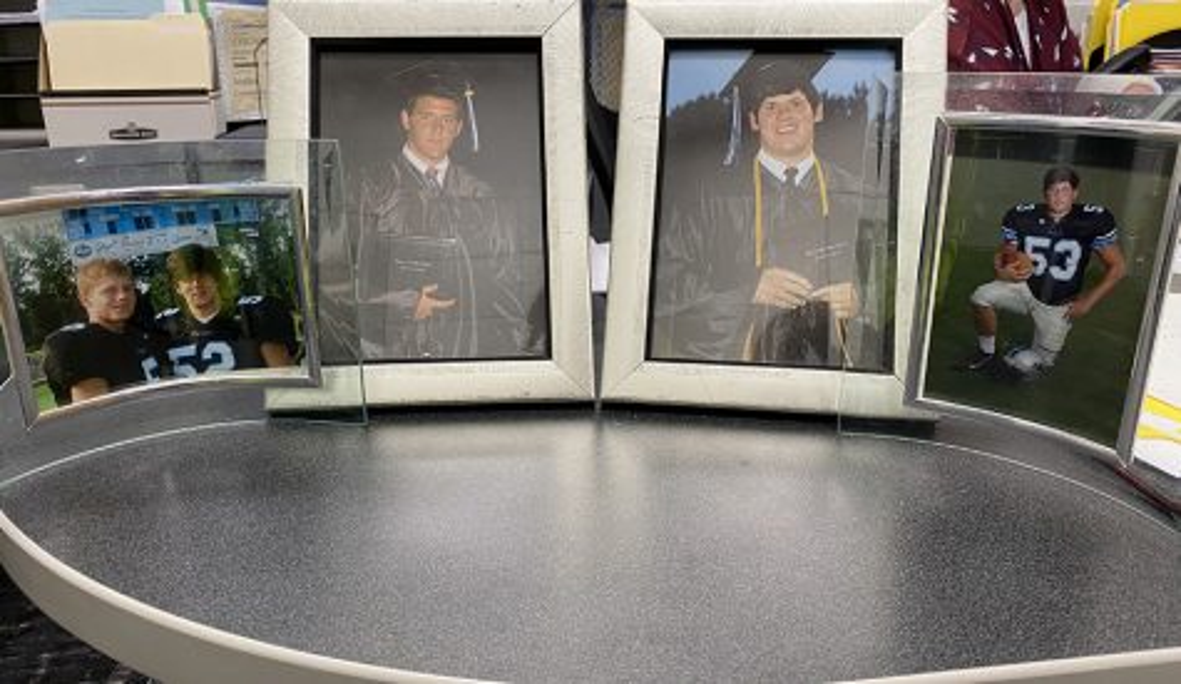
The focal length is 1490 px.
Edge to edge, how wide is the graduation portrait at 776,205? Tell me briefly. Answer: Close to 12.4 centimetres.
